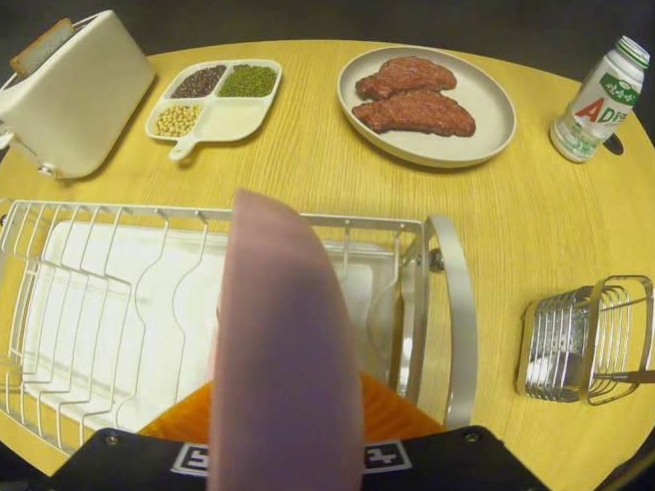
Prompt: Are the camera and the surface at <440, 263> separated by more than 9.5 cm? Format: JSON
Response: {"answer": true}

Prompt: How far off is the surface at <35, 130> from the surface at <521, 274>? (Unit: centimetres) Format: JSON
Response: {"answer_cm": 49.6}

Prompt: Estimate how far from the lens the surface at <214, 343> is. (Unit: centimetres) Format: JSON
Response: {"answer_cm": 23.8}

